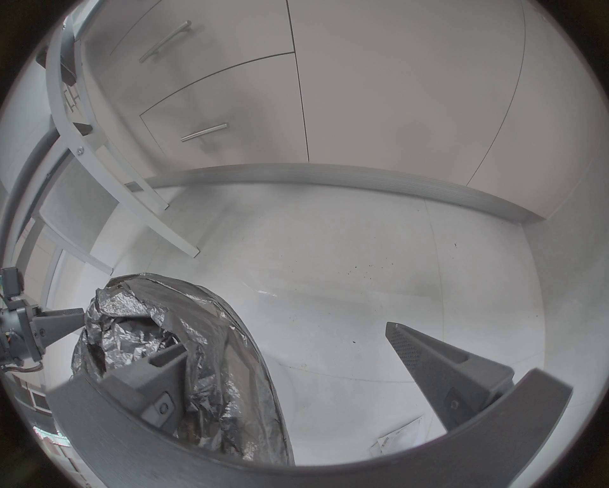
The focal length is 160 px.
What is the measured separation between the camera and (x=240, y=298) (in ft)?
1.065

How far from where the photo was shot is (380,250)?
346 mm

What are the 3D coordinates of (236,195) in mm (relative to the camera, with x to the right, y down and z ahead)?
(-218, -152, 491)

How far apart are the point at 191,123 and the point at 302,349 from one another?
0.546m

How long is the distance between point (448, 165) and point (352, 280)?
324 millimetres

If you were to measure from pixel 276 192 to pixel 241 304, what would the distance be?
12.67 inches

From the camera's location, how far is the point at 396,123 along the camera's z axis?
23.0 cm

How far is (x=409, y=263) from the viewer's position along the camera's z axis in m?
0.322

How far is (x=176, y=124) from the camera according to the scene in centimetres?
28.9

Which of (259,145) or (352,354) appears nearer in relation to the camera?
(352,354)

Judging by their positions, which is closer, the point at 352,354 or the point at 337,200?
the point at 352,354

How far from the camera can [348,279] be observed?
32.3 cm

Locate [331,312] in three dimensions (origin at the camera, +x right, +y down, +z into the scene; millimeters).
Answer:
(52, 131, 295)

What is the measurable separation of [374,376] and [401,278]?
0.649ft

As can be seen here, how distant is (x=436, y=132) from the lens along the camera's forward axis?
0.703 feet

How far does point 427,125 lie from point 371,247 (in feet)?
0.885

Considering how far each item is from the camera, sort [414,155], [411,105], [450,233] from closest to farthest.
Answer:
[411,105] < [414,155] < [450,233]

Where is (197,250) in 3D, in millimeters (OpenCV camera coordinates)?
(-283, 18, 385)

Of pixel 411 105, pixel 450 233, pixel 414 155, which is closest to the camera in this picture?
pixel 411 105

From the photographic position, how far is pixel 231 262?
37.1cm

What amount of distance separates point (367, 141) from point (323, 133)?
3.42 inches

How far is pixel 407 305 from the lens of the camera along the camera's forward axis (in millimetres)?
281

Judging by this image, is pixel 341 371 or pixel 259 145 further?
pixel 259 145
